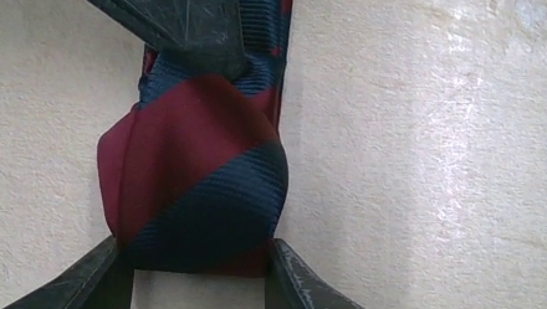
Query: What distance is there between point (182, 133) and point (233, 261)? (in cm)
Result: 3.7
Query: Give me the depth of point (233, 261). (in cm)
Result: 14.1
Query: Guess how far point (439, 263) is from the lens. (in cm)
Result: 15.8
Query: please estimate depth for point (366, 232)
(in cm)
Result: 15.9
